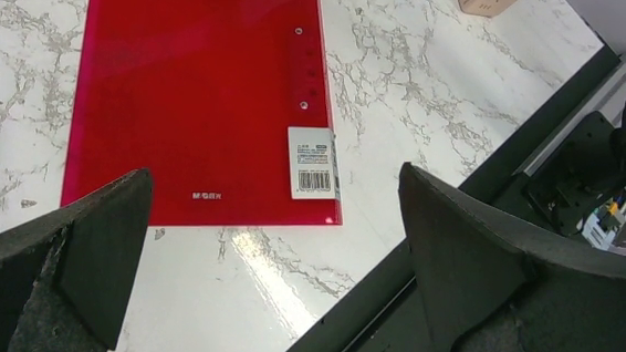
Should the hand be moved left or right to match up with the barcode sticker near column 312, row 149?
right
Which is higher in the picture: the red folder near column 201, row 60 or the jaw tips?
the red folder near column 201, row 60
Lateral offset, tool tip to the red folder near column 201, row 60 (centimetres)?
left by 7.3 cm
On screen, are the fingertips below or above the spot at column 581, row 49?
below
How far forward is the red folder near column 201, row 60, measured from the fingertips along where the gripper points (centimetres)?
23.9 cm
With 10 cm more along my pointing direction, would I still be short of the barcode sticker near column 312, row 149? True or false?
true
